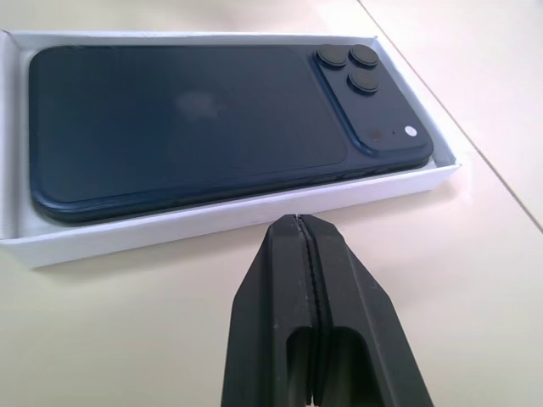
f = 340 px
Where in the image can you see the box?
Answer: (212,220)
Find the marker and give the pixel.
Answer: This image doesn't seem to have a marker in it.
